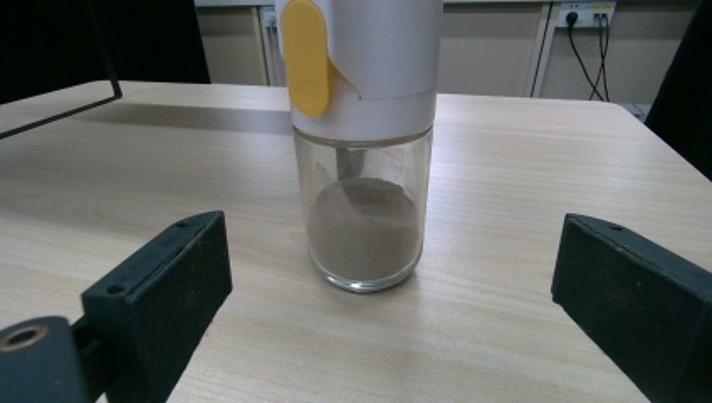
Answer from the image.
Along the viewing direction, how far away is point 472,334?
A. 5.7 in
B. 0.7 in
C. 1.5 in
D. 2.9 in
A.
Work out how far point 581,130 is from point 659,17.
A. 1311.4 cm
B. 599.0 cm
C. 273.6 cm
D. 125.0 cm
D.
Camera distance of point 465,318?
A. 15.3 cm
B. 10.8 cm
A.
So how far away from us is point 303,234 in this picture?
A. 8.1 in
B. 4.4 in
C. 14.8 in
A.
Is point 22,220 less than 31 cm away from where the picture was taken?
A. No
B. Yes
B.
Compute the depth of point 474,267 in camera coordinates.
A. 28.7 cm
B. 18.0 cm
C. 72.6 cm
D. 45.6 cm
B.
